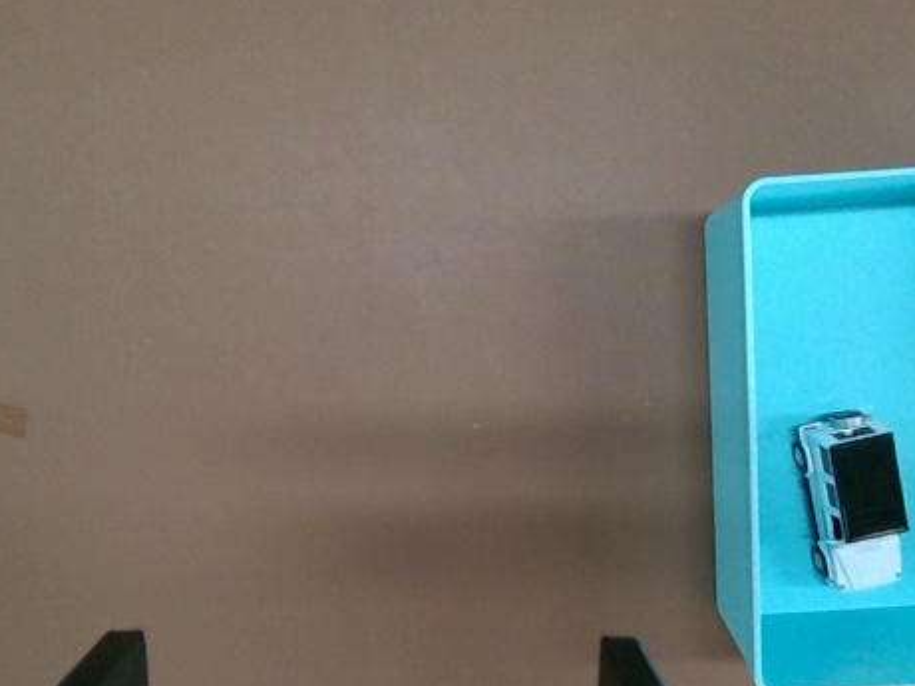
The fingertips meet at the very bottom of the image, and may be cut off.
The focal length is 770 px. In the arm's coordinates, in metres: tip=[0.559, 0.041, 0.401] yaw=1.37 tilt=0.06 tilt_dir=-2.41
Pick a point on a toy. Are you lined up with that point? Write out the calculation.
Toy: at (844, 452)
Spot straight below the gripper: (437, 414)
Offset right in the image: about 0.269 m
Offset up in the image: about -0.020 m
Image right, in the arm's axes = (cos(yaw), sin(yaw)) = (cos(1.37), sin(1.37)) = (0.199, 0.980)
Image up, in the arm's axes = (-sin(yaw), cos(yaw)) = (-0.980, 0.199)
Move = offset right * image right + offset up * image up = 0.269 * (0.199, 0.980) + (-0.020) * (-0.980, 0.199) = (0.073, 0.260) m
New position = tip + move = (0.559, 0.041) + (0.073, 0.260) = (0.632, 0.301) m
Distance to move = sqrt(0.073^2 + 0.260^2) = 0.270 m
Lined up (within 0.02 m)? 0.270 >= 0.02, so no
